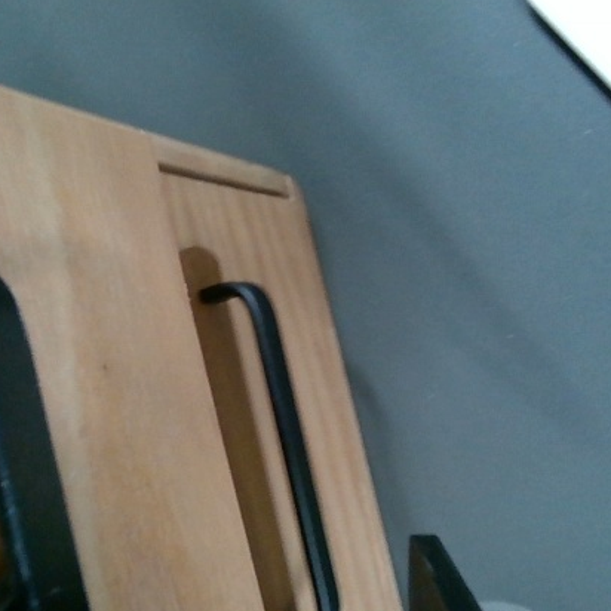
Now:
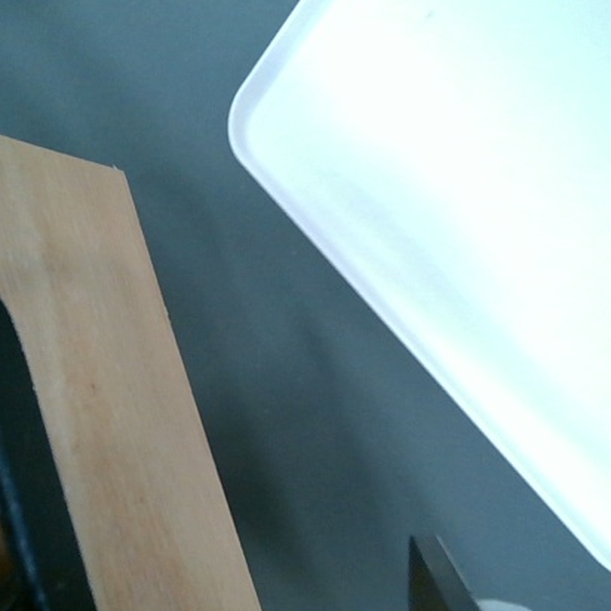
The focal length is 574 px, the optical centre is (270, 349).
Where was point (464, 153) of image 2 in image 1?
out of view
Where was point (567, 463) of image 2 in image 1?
out of view
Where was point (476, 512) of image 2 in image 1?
out of view
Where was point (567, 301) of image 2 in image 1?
out of view
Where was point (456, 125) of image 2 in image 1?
out of view
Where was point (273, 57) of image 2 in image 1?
out of view
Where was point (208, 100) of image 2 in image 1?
out of view
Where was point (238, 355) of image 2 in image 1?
[480, 263]
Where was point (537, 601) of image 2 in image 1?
out of view
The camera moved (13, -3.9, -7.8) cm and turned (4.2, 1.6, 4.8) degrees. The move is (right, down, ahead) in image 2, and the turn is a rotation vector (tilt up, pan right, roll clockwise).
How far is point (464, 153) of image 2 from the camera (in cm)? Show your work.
Match in image 1: out of view, so can't triangulate
Depth ≈ 32.5 cm
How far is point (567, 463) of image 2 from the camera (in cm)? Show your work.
Match in image 1: out of view, so can't triangulate
Depth ≈ 31.1 cm
